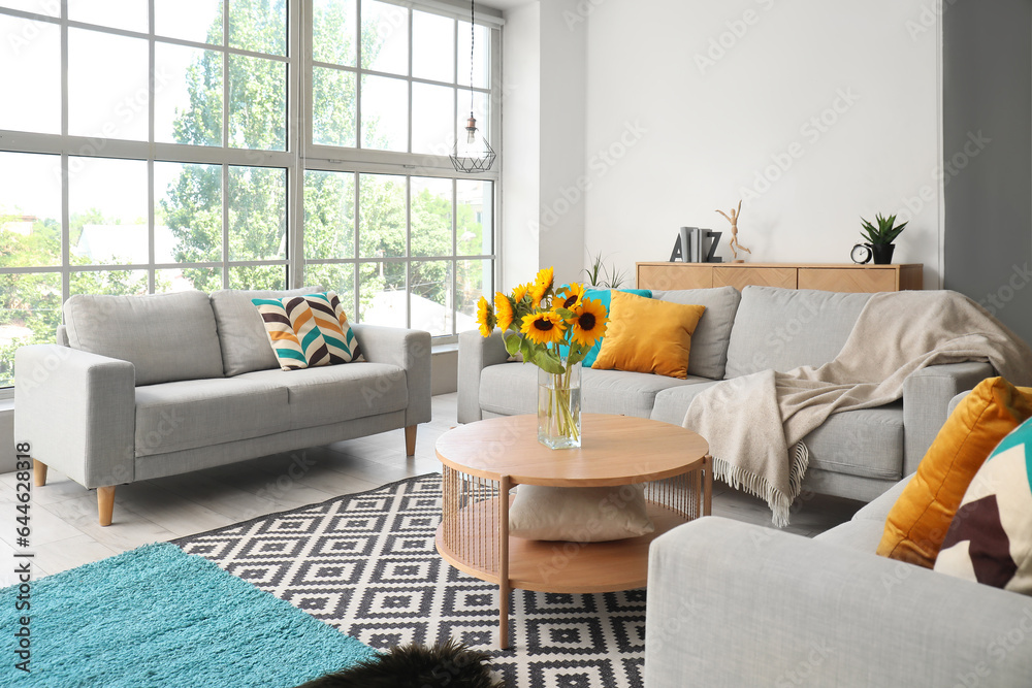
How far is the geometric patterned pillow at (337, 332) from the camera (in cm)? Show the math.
Edge pixels: (321, 293), (348, 362)
Physical size ≈ 35.1 cm
Size in the image = √((348 - 321)² + (362 - 293)²) = 74 px
Focal length ≈ 820 px
Distance from the camera = focal length × physical size / size in the image = 820 × 35.1 / 74 = 388.9 cm
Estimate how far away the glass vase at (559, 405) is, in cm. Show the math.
Edge pixels: (569, 366), (569, 448)
Physical size ≈ 23.8 cm
Size in the image = 448 - 366 = 82 px
Distance from the camera = focal length × physical size / size in the image = 820 × 23.8 / 82 = 238.0 cm
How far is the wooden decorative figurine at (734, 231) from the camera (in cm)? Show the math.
Edge pixels: (718, 209), (736, 260)
Physical size ≈ 34.2 cm
Size in the image = √((736 - 718)² + (260 - 209)²) = 54 px
Distance from the camera = focal length × physical size / size in the image = 820 × 34.2 / 54 = 519.3 cm
